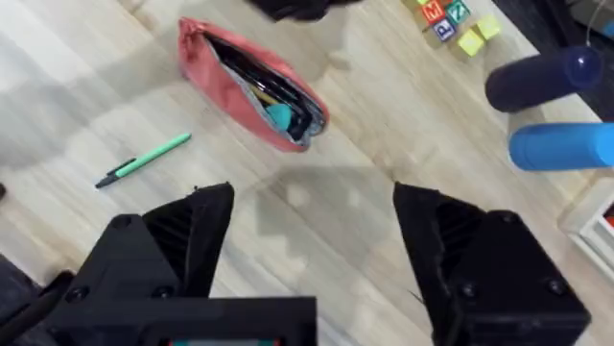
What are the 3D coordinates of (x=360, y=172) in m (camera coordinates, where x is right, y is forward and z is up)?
(0.074, 0.533, -0.007)

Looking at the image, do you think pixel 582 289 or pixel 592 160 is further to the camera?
pixel 582 289

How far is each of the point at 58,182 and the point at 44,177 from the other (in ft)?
0.061

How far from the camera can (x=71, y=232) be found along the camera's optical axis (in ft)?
1.609

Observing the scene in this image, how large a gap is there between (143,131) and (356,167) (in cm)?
31.3

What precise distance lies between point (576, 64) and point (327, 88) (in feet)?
1.014

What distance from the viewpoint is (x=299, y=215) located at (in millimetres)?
525

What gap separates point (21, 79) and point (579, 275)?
2.936 feet

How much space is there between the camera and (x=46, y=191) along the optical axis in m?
0.486

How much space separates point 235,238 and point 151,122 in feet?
0.675

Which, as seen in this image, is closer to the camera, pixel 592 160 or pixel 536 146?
pixel 592 160

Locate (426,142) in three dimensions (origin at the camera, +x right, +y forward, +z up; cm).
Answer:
(17.8, 54.3, 3.9)

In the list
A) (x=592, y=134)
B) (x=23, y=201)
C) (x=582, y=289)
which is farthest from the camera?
(x=582, y=289)

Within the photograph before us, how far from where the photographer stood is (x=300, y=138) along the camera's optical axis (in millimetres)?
479

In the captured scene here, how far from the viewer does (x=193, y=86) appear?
504 mm

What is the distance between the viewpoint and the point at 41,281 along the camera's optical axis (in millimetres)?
487

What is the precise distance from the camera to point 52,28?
0.482 m

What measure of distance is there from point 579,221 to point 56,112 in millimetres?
787

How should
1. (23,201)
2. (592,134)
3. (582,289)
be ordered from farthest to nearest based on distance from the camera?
(582,289)
(23,201)
(592,134)

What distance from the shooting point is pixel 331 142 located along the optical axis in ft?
1.729

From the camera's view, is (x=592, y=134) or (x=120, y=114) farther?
(x=120, y=114)

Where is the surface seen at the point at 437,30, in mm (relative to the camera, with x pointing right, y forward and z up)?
(184, 510, 200)

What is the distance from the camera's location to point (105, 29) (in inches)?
19.26
